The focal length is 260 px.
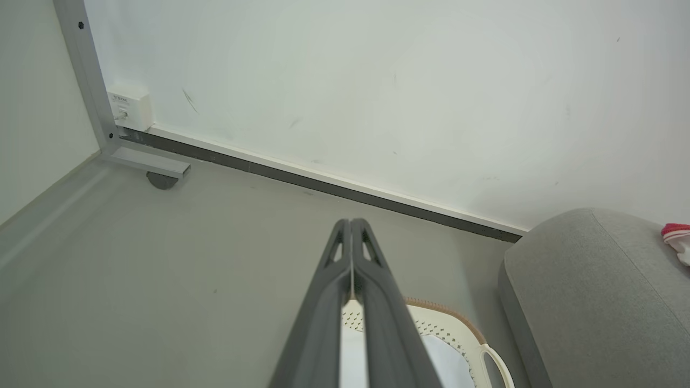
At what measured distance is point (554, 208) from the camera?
0.804 metres

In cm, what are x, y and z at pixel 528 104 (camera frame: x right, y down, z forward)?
(43.2, -24.0, 60.8)

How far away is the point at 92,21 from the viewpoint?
21.40 inches

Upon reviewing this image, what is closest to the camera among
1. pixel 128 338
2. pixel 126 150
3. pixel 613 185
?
pixel 128 338

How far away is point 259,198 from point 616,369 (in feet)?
2.586

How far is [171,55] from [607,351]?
101.7 cm

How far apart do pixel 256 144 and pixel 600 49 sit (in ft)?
2.706

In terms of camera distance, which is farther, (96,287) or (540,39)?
(540,39)

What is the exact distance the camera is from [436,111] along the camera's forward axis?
63.7 centimetres

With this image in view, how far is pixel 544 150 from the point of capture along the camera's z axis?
0.681 metres

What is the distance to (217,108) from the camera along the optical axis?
26.29 inches

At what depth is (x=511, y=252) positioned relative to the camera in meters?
0.646

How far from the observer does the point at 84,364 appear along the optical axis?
0.379 m

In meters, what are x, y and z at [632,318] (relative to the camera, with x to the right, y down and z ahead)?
(0.441, 0.174, 0.378)

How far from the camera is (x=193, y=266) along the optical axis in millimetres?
541

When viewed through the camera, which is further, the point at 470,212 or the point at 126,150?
the point at 470,212

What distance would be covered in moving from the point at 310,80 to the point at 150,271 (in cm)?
52.9

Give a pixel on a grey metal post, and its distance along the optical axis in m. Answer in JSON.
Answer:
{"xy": [85, 81], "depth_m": 0.473}
